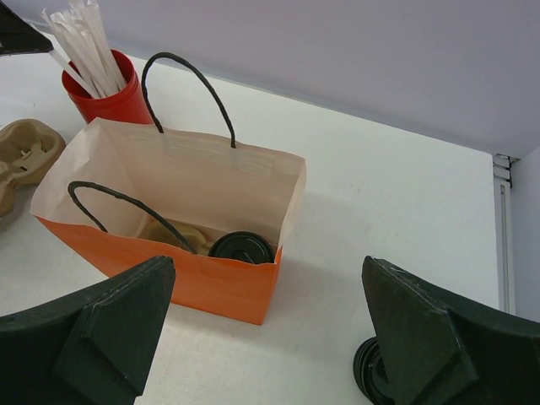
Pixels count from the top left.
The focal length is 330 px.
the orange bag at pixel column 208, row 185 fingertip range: 10.2 inches
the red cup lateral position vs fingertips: left: 8.5 inches
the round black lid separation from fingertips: 11.2 inches
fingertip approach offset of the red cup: 13.9 inches
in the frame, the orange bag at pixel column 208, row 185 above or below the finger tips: above
